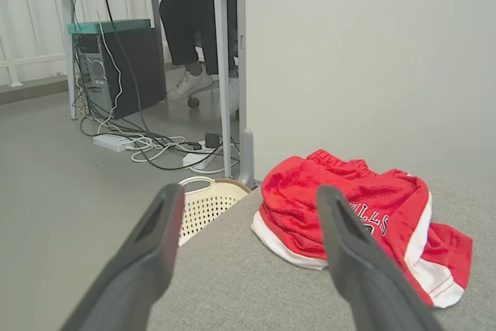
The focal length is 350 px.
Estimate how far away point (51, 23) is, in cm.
230.3
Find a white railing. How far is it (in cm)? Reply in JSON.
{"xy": [8, 63], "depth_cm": 218.4}
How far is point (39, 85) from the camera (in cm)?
233.2
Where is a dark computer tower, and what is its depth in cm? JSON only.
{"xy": [137, 39], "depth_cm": 184.0}
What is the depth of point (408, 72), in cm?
74.3
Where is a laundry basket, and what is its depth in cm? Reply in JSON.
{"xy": [209, 200], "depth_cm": 94.9}
